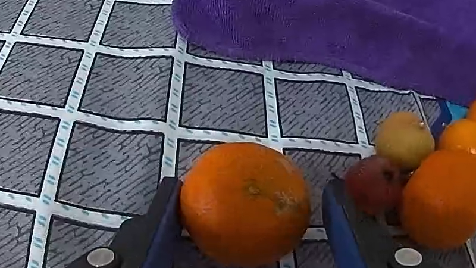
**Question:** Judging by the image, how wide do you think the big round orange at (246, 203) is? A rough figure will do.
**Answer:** about 4 centimeters

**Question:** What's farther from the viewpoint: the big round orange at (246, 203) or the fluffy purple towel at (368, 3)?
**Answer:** the fluffy purple towel

